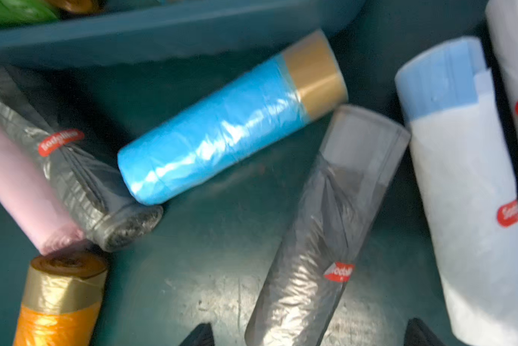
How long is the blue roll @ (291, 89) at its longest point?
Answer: 0.147 m
